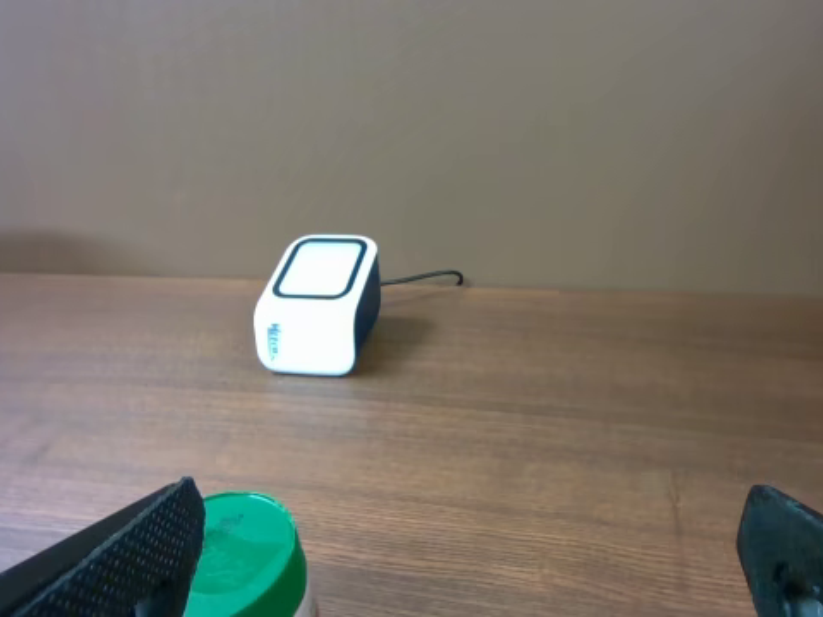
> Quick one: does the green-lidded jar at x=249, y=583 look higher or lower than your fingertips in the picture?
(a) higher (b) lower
b
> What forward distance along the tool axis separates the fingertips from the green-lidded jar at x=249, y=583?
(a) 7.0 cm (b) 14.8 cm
a
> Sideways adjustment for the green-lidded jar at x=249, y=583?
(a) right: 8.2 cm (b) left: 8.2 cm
b
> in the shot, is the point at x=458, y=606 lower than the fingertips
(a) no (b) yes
b
